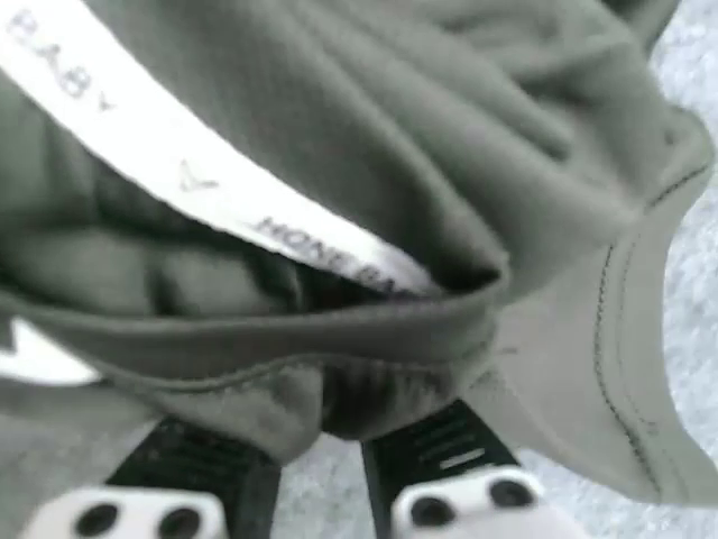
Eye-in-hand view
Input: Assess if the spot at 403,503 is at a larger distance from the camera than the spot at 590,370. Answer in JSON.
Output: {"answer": false}
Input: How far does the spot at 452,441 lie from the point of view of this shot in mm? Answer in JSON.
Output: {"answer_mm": 91}
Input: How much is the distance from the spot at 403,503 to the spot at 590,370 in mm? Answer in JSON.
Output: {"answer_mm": 93}
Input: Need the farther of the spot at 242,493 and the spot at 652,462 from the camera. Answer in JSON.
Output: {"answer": "spot at 652,462"}
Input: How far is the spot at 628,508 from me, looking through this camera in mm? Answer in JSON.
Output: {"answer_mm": 170}
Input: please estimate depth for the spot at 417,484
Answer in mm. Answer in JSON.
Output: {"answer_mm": 83}
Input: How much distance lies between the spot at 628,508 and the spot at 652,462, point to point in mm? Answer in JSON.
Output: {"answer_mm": 29}
